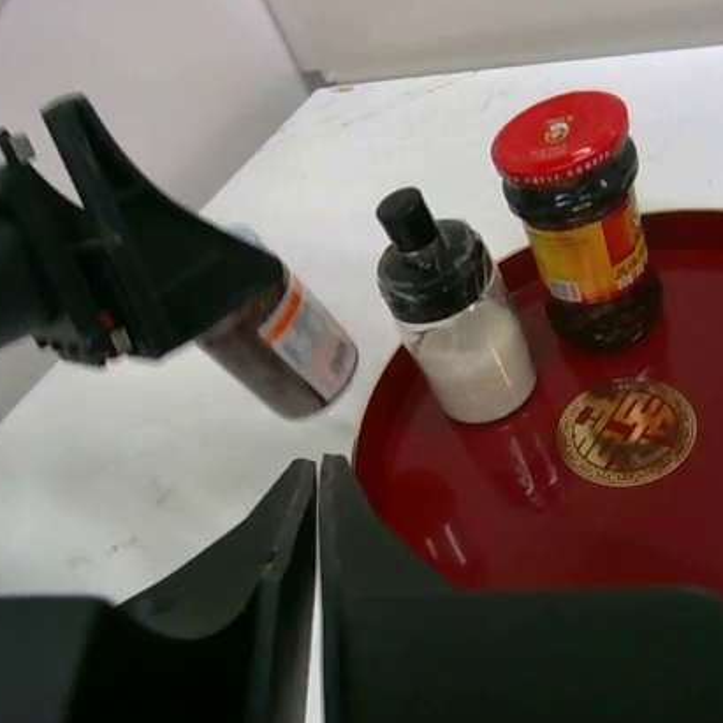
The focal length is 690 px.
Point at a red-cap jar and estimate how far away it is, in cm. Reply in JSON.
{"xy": [563, 157], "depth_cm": 32.0}
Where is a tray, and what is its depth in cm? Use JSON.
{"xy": [716, 456], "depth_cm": 33.7}
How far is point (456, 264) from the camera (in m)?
0.344
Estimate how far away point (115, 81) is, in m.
0.768
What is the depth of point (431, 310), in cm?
35.1
